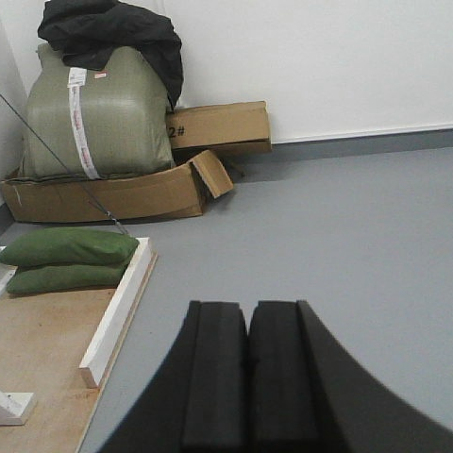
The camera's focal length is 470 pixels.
Before I do anything, I need to know how wide the green sack at (66, 244) is. Answer in meters.
Just about 0.13 m.

quick check: the green sack at (66, 244) or the black garment closer to cam?
It looks like the green sack is nearer.

What is the longest measurement of the green sack at (66, 244) (meters)?
It's 0.45 m long.

What's the depth of the cardboard box at (169, 193) in this frame (meters)?
That's 2.01 m.

What is the distance between the cardboard box at (169, 193) and the black garment at (85, 28), measured point to point (meters)?
roughly 0.77 m

